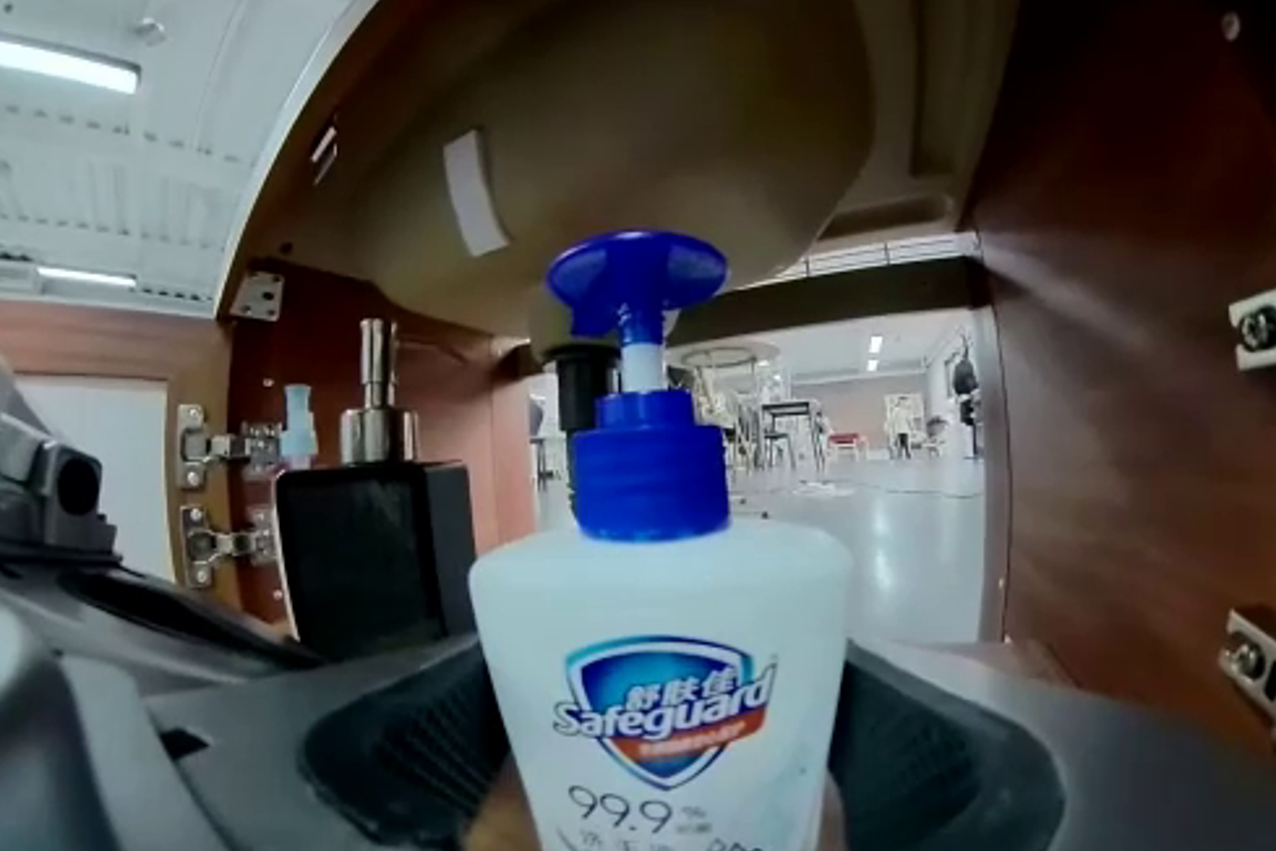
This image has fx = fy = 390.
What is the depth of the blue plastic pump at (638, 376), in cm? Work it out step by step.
Physical span: about 4.9 cm
Edge pixels: (638, 231), (638, 539)
Span in pixels = 539 - 231 = 308 px
Depth = focal length * physical span / span in pixels = 390 * 4.9 / 308 = 6.2 cm
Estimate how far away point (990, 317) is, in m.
0.254
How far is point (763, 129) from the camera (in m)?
0.140
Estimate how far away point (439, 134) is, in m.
0.150
